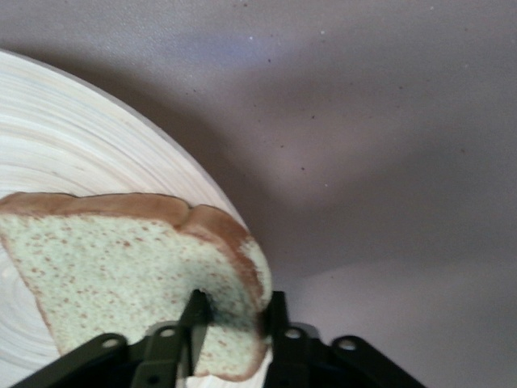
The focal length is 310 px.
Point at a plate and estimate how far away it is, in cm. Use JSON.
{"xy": [72, 137], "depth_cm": 14.0}
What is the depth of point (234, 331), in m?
0.15
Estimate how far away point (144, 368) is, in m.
0.09
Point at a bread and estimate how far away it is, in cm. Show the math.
Position in the image: (136, 259)
Opposite edges: (9, 257), (270, 300)
Apparent size = √((270 − 9)² + (300 − 257)²) = 265 px
Physical size ≈ 13.4 cm
Distance from the camera = focal length × physical size ÷ apparent size = 310 × 13.4 ÷ 265 = 15.7 cm
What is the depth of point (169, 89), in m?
0.16
